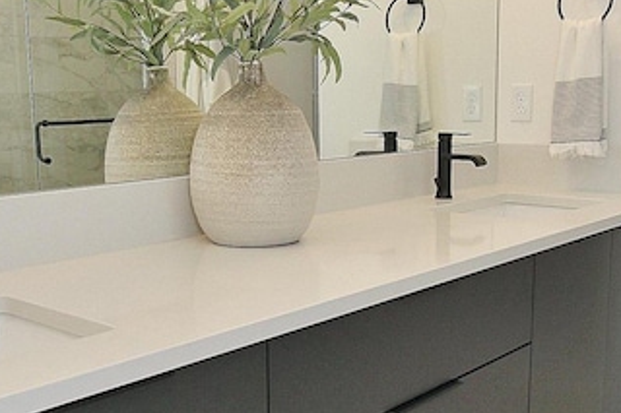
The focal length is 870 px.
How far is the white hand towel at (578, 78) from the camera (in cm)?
234.2
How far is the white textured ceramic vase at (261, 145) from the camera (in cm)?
161.7
